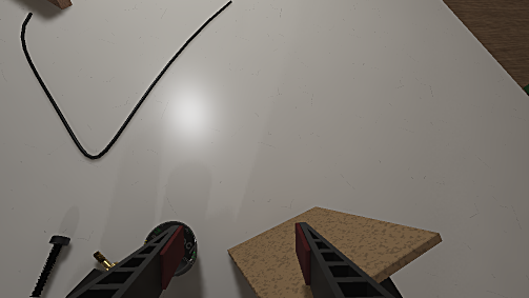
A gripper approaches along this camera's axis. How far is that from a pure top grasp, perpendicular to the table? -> 31°
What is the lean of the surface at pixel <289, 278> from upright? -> 25°
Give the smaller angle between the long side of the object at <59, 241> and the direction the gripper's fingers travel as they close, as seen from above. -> 85°
